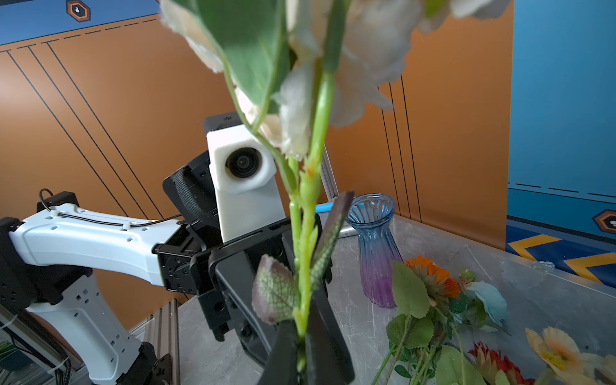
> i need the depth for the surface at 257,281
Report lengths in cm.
approximately 8.7 cm
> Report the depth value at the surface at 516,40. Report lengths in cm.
approximately 35.2 cm
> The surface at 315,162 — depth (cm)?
approximately 6.6 cm
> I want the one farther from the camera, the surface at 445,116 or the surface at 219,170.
the surface at 445,116
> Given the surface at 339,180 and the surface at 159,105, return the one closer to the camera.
the surface at 159,105
